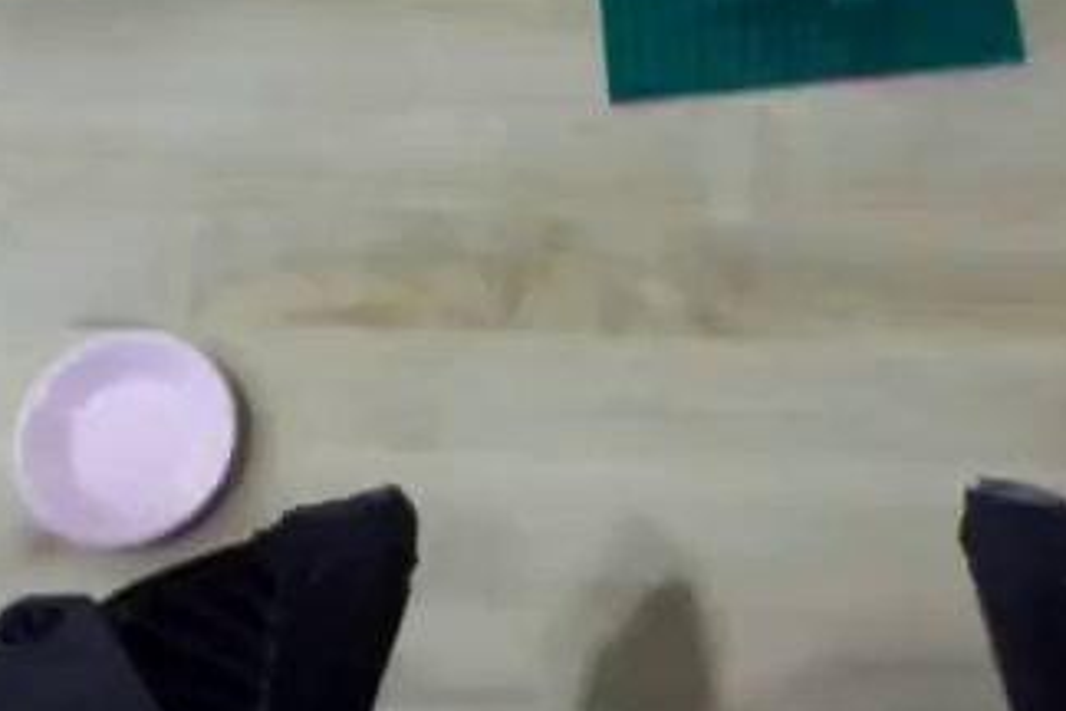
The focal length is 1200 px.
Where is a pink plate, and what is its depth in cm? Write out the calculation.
Position in the image: (126, 432)
Edge pixels: (18, 441), (235, 441)
Apparent span = 235 - 18 = 217 px
True span: about 7.9 cm
Depth = focal length * true span / apparent span = 1200 * 7.9 / 217 = 43.7 cm
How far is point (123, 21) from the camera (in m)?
0.483
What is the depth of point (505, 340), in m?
0.440
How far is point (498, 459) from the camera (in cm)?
42.9
